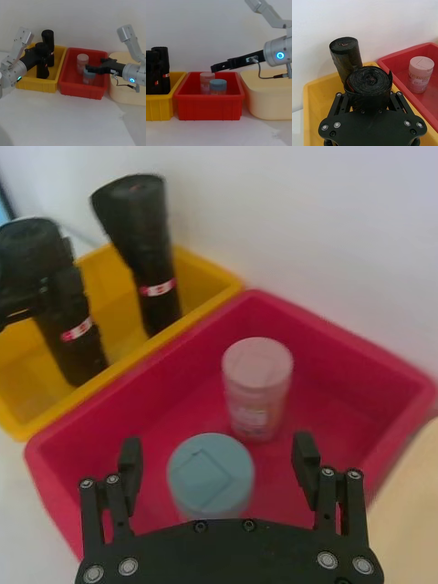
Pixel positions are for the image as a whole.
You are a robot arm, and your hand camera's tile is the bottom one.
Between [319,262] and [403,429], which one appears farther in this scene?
[319,262]

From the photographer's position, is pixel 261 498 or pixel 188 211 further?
pixel 188 211

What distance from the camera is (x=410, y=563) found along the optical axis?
0.242 metres

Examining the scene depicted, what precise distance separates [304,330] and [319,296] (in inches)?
1.21

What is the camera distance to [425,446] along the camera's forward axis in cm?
23.4

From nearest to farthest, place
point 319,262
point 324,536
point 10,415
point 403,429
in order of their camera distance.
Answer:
point 324,536 < point 403,429 < point 10,415 < point 319,262

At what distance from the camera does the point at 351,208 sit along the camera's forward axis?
0.242 metres

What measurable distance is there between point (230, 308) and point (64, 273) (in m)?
0.142

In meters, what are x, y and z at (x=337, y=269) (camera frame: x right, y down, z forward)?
(0.090, -0.073, 0.278)

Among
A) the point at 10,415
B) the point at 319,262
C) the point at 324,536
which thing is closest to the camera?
the point at 324,536

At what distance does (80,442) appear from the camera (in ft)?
0.860

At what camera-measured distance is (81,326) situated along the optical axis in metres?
0.288

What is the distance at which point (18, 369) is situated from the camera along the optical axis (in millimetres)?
373

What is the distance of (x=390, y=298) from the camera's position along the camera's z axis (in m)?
0.259

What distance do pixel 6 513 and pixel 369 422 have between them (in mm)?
307

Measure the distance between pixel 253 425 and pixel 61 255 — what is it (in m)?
0.188

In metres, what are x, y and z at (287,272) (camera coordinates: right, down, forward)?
(0.059, -0.080, 0.314)

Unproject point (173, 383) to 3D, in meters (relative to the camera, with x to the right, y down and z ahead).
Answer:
(-0.040, 0.016, 0.311)

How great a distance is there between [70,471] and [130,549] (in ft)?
0.596

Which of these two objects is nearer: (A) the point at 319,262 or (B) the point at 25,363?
(A) the point at 319,262

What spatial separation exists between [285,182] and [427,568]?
0.284m

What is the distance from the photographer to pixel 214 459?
0.686 ft

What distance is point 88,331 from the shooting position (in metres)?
0.297
